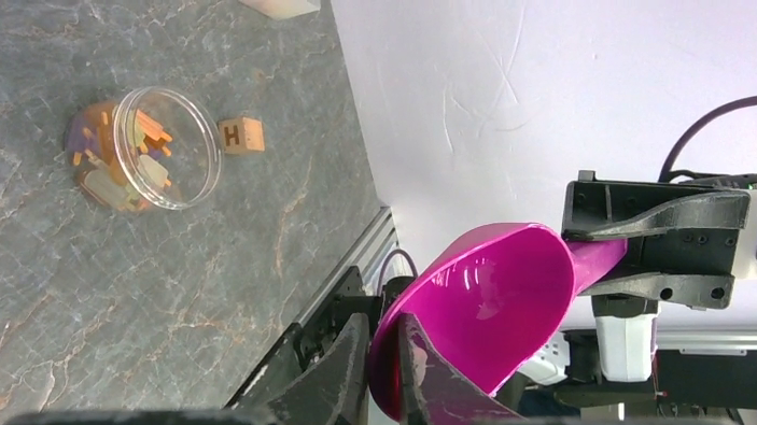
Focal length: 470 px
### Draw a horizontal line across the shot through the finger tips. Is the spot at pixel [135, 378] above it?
no

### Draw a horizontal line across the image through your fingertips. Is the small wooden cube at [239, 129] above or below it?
above

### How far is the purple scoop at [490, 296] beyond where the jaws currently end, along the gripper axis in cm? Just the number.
2.8

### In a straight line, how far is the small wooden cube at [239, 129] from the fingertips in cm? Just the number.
35.0

